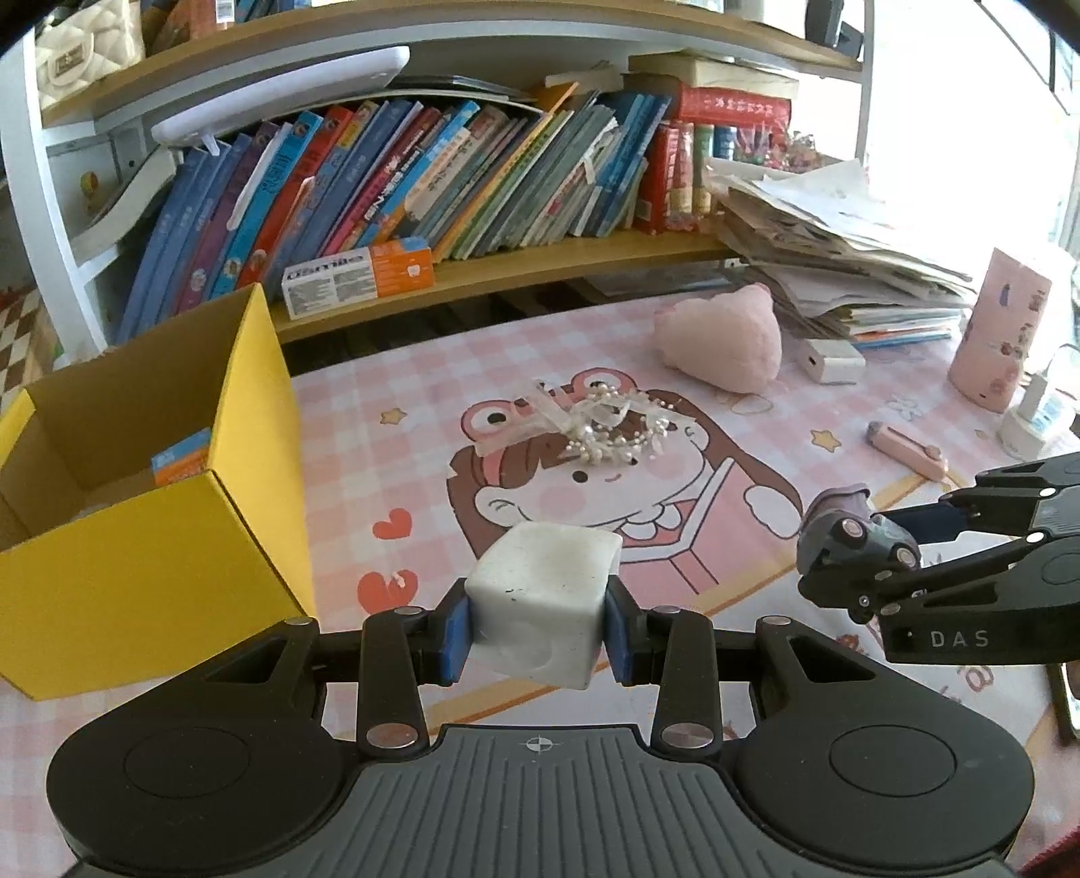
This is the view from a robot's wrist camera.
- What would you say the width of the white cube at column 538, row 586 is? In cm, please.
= 3.7
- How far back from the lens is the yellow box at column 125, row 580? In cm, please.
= 15.9
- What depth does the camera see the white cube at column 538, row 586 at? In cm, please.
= 13.0
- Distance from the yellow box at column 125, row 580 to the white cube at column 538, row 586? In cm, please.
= 18.4
